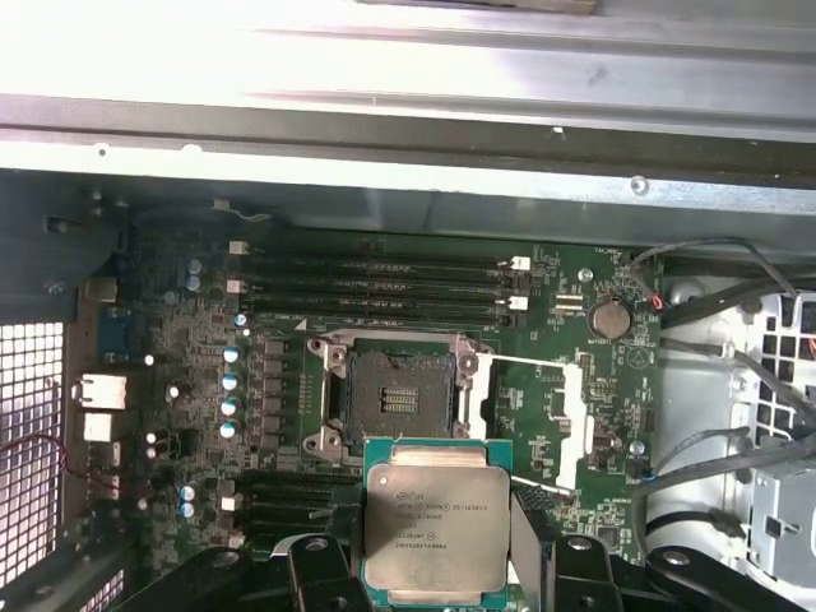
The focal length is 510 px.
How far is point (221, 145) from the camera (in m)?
0.130
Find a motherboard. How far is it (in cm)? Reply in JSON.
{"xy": [287, 344], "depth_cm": 28.2}
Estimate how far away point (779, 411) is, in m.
0.273
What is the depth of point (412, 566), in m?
0.146
